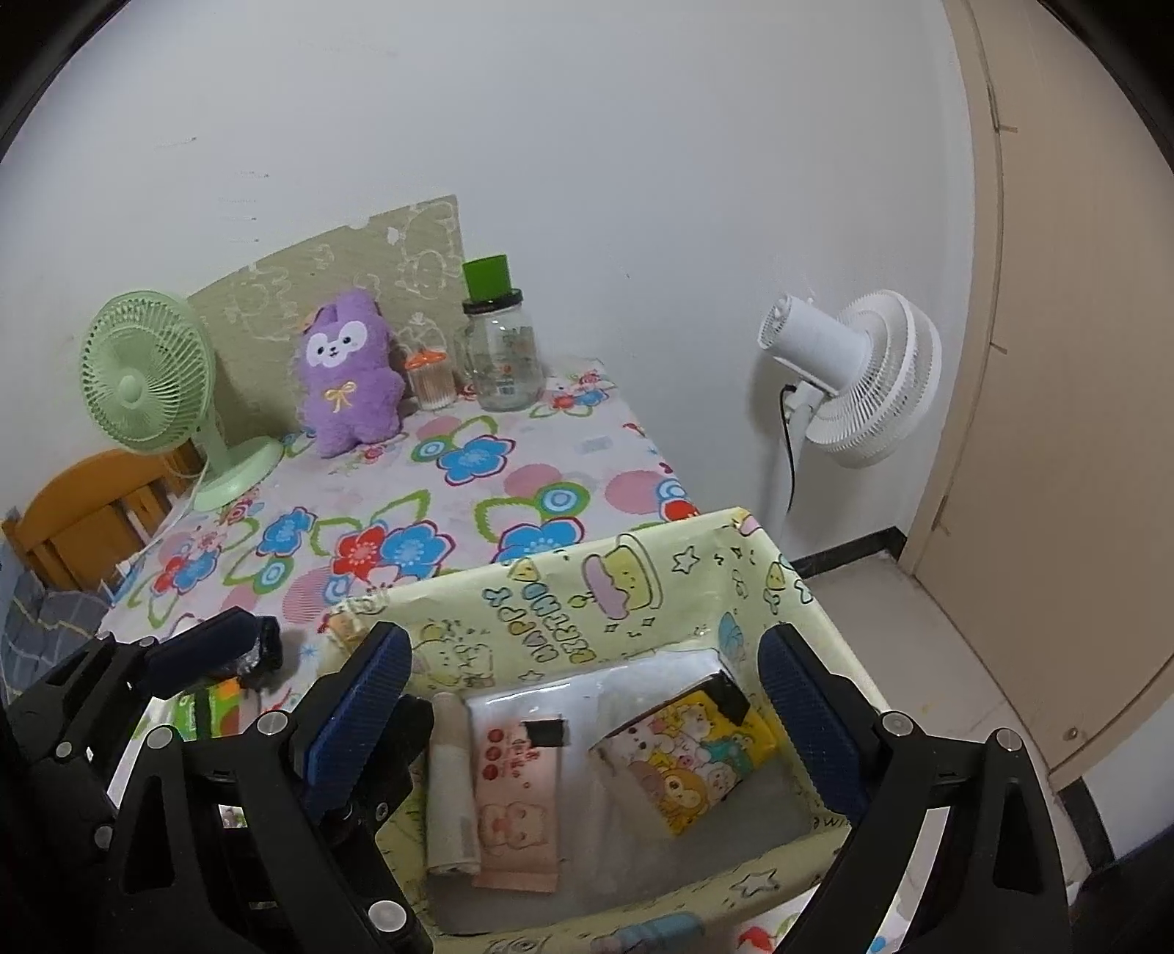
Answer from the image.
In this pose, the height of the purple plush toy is 16.1 centimetres.
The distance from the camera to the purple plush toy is 49.3 centimetres.
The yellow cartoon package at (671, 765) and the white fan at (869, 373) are 58.6 centimetres apart.
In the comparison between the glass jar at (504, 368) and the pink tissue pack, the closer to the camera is the pink tissue pack.
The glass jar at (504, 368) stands 17.1 centimetres high.
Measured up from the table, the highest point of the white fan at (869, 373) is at 9.4 centimetres.
